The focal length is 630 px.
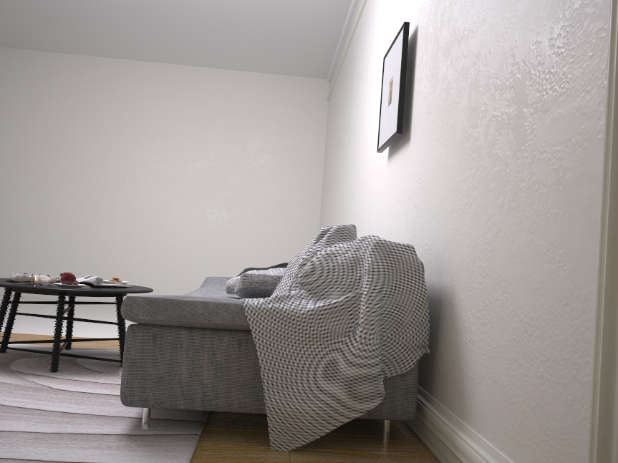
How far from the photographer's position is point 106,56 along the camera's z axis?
847 cm

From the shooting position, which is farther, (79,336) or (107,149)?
(107,149)

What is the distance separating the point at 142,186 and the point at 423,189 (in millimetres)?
6267

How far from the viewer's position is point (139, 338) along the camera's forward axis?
2263 mm

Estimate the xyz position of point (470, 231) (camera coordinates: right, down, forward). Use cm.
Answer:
(54, 0, 211)

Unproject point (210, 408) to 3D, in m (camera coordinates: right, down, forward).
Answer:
(-0.35, 0.63, 2.27)

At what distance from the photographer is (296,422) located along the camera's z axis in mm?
2178

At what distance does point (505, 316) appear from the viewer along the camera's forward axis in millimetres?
1745

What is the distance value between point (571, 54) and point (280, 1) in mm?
5172

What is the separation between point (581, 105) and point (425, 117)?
59.8 inches

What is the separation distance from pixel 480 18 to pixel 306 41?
17.5 feet

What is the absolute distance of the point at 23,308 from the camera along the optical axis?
265 inches

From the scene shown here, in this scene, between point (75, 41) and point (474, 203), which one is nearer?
point (474, 203)

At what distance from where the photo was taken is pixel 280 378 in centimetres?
222

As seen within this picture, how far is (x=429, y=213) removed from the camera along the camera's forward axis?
8.79ft

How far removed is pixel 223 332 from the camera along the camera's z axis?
2293mm

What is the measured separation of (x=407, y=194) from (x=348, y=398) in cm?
130

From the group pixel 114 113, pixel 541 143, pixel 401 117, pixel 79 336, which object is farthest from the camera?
pixel 114 113

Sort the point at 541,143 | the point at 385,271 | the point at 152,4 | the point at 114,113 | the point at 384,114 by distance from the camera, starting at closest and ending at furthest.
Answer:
the point at 541,143 < the point at 385,271 < the point at 384,114 < the point at 152,4 < the point at 114,113

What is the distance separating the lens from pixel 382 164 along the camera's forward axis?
12.9 ft

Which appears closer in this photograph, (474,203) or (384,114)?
(474,203)

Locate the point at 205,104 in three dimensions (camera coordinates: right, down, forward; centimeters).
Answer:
(-139, -171, 856)

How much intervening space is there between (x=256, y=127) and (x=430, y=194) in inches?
242
